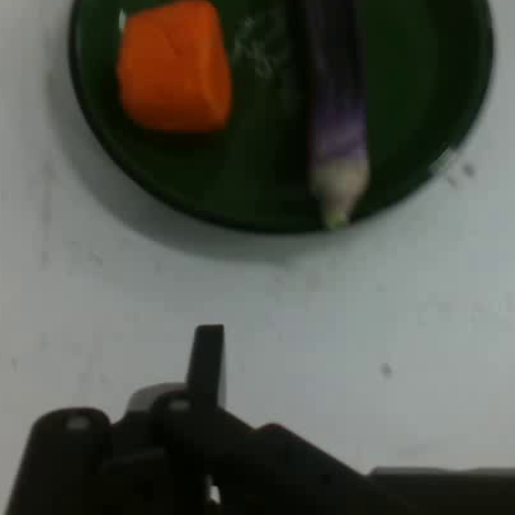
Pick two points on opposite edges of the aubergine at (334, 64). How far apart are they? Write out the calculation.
Physical span ≈ 2.7 cm
Edge pixels: (307, 68), (361, 62)
Apparent span = √((361 - 307)² + (68 - 62)²) = 54 px
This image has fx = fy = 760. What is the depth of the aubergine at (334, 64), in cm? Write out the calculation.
Depth = focal length · physical span / apparent span = 760 · 2.7 / 54 = 38.0 cm
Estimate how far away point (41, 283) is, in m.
0.387
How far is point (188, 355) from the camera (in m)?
0.374
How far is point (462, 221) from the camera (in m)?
0.396
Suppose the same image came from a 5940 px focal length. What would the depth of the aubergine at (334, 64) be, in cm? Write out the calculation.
Depth = focal length · physical span / apparent span = 5940 · 2.7 / 54 = 297.0 cm
